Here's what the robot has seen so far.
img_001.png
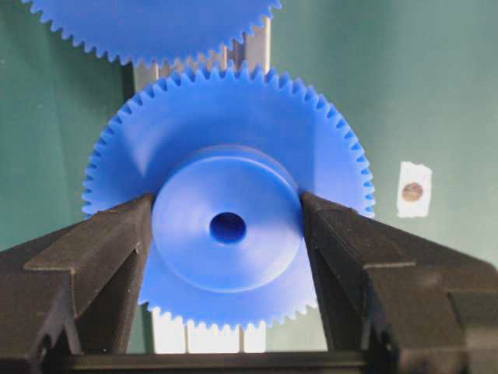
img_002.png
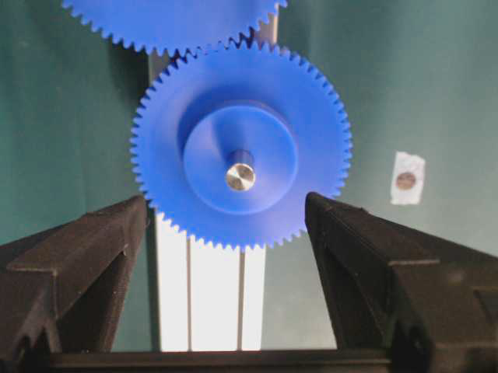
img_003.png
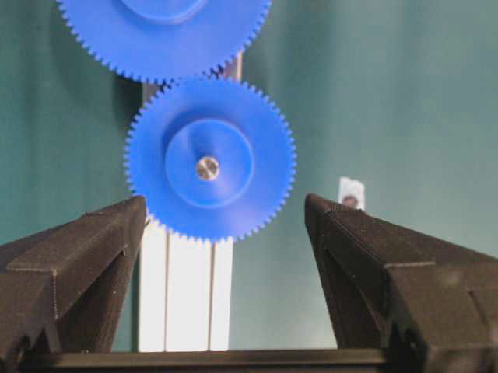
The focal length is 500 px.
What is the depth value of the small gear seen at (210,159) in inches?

10.6 inches.

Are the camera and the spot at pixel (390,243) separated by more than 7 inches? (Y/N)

N.

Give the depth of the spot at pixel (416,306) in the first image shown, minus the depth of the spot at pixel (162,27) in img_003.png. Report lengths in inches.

-7.9 inches.

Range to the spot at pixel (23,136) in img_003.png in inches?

13.7 inches.

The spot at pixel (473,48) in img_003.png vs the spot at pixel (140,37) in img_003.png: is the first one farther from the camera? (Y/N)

Y.

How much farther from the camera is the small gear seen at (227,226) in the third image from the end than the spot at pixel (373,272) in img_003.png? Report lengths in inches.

2.5 inches.

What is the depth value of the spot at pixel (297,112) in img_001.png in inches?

6.1 inches.

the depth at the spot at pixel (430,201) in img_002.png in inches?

11.9 inches.

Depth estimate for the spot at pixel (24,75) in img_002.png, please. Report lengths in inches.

10.7 inches.

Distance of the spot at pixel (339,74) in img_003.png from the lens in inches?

13.5 inches.

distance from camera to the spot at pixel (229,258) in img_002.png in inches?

11.4 inches.

